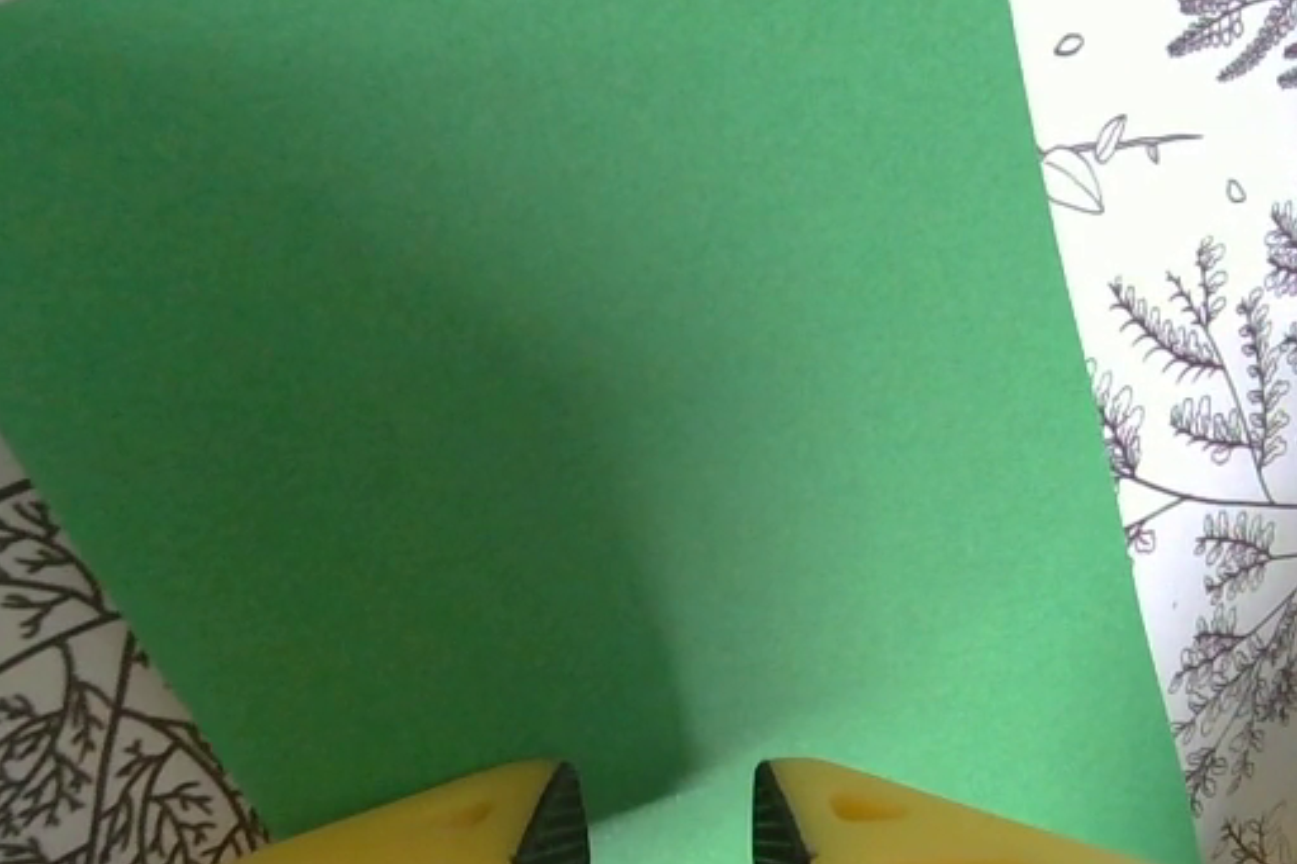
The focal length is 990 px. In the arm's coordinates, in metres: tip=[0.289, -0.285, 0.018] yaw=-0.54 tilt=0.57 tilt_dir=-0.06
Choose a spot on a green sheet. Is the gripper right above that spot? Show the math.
Green sheet: pixel (500, 285)
Spot straight below the gripper: (643, 780)
Error right in the image ≈ -0.013 m
Error up in the image ≈ 0.049 m
Image right, in the arm's axes = (cos(yaw), sin(yaw)) = (cos(-0.54), sin(-0.54)) = (0.858, -0.514)
Image up, in the arm's axes = (-sin(yaw), cos(yaw)) = (0.514, 0.858)
Move = error right · image right + error up · image up = -0.013 · (0.858, -0.514) + 0.049 · (0.514, 0.858) = (0.014, 0.049) m
New position = tip + move = (0.289, -0.285) + (0.014, 0.049) = (0.303, -0.236) m
Length of the move = √(0.014² + 0.049²) = 0.051 m
Lined up (within 0.02 m)? 0.051 ≥ 0.02, so no
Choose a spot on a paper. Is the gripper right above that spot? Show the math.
Paper: pixel (1232, 26)
Spot straight below the gripper: (643, 780)
Error right in the image ≈ 0.081 m
Error up in the image ≈ 0.077 m
Image right, in the arm's axes = (cos(yaw), sin(yaw)) = (cos(-0.54), sin(-0.54)) = (0.858, -0.514)
Image up, in the arm's axes = (-sin(yaw), cos(yaw)) = (0.514, 0.858)
Move = error right · image right + error up · image up = 0.081 · (0.858, -0.514) + 0.077 · (0.514, 0.858) = (0.109, 0.024) m
New position = tip + move = (0.289, -0.285) + (0.109, 0.024) = (0.398, -0.261) m
Length of the move = √(0.109² + 0.024²) = 0.112 m
Lined up (within 0.02 m)? 0.112 ≥ 0.02, so no
